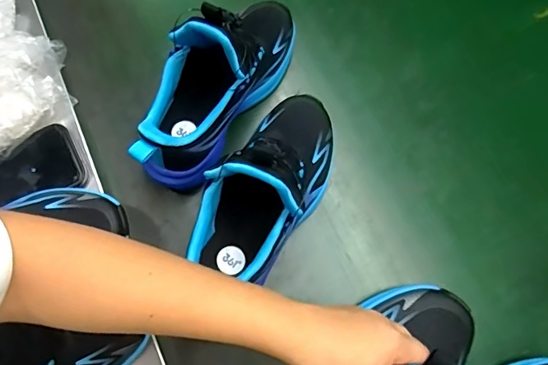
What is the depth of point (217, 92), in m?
0.397
